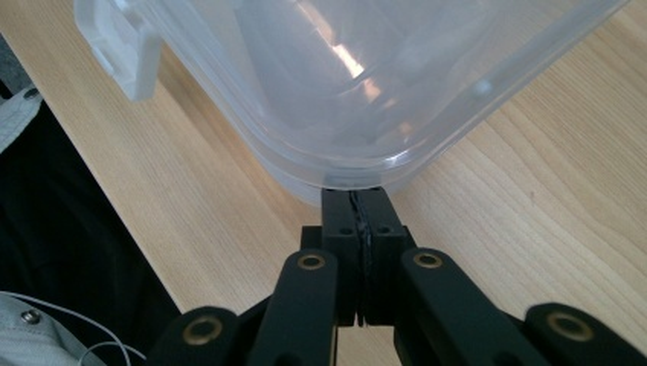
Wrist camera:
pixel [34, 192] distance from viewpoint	10.4 inches
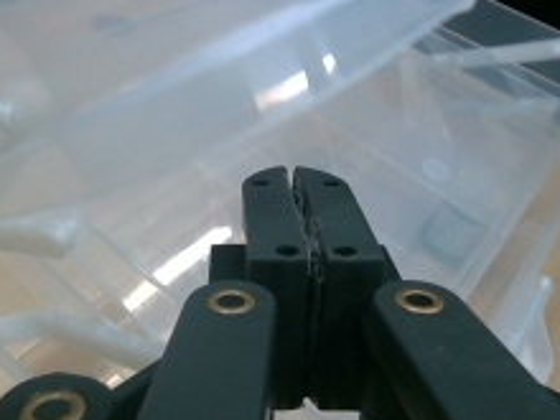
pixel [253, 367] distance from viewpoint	2.5 inches
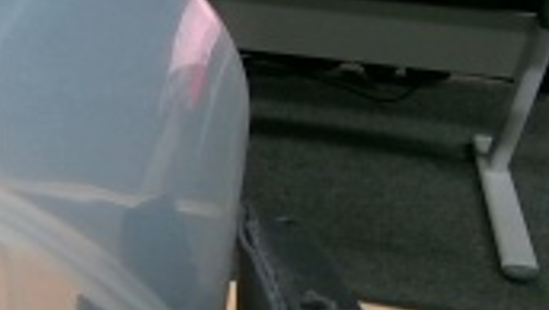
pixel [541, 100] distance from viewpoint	84.8 inches
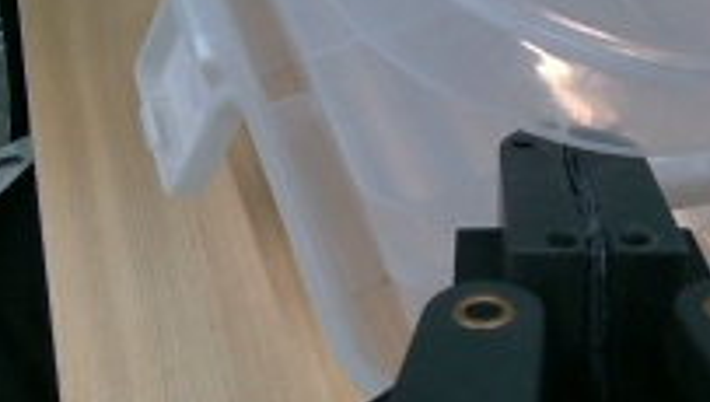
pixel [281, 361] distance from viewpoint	10.6 inches
